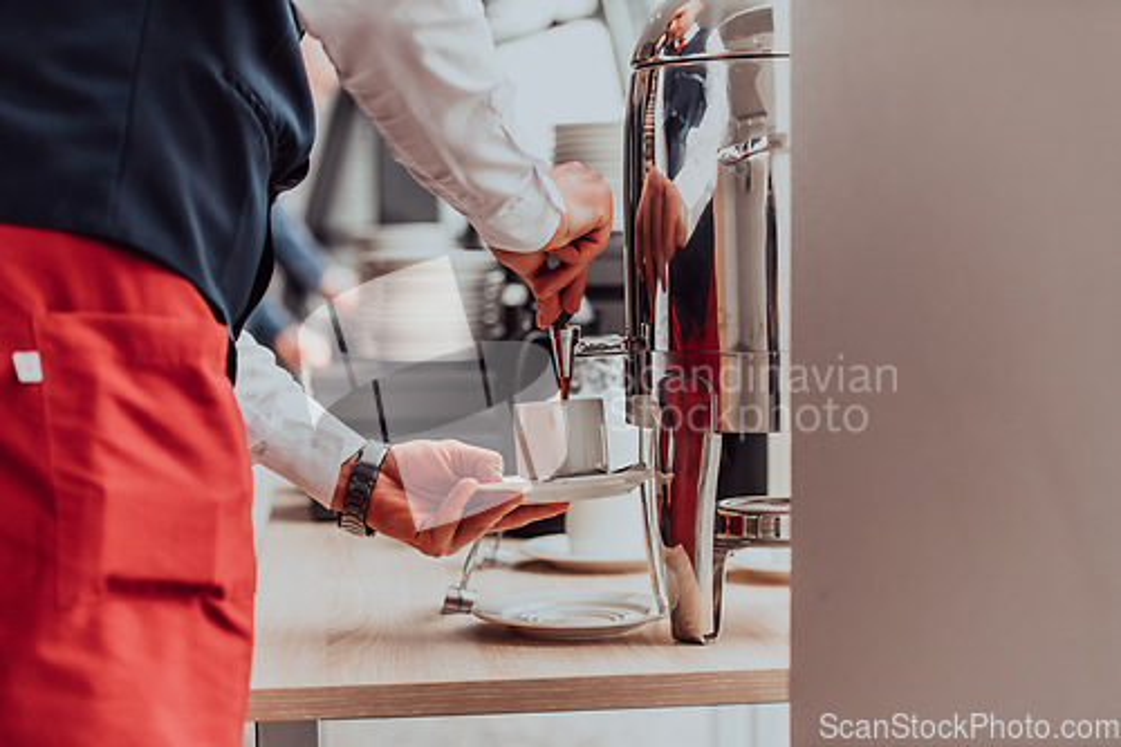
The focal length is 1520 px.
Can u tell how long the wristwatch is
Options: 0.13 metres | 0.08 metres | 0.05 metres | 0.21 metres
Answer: 0.08 metres
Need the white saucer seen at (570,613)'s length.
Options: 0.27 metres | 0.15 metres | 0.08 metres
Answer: 0.15 metres
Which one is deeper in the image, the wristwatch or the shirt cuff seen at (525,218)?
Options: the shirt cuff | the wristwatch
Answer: the wristwatch
